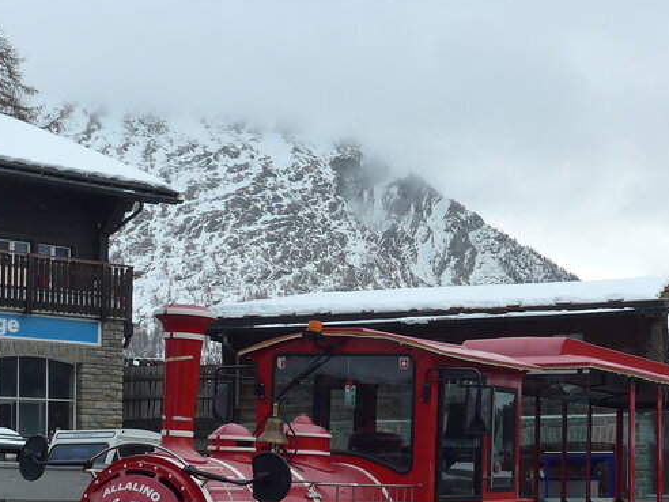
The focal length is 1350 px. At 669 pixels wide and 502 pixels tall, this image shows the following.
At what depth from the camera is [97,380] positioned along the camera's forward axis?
26667 mm

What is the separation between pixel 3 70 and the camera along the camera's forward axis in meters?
43.3

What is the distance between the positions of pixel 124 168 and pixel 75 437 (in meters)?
13.3

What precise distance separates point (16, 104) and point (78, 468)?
2947cm

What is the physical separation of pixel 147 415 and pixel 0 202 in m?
5.46

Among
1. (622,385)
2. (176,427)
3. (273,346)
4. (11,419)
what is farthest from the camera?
(11,419)

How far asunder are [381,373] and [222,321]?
1979 centimetres

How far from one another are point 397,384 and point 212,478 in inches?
75.0

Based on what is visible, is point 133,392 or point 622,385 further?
point 133,392

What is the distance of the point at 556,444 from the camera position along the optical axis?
12.5 meters

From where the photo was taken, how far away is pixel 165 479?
7.31 metres

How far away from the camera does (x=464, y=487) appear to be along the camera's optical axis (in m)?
8.94

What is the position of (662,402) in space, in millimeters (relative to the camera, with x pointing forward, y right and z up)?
(12412, 3080, -1414)

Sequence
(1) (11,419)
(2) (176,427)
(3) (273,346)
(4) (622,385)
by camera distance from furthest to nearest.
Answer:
(1) (11,419), (4) (622,385), (3) (273,346), (2) (176,427)

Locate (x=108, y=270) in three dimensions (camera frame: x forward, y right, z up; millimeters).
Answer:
(27100, -4462, -401)

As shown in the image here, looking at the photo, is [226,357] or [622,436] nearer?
[622,436]

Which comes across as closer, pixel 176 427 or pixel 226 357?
pixel 176 427

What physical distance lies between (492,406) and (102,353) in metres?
18.4

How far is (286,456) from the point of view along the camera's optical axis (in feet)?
26.8

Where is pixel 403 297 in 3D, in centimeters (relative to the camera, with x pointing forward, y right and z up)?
(2772, 142, -96)

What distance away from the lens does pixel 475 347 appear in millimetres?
10825

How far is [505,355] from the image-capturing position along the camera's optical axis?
10742mm

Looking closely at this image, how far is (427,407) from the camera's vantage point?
28.2 ft
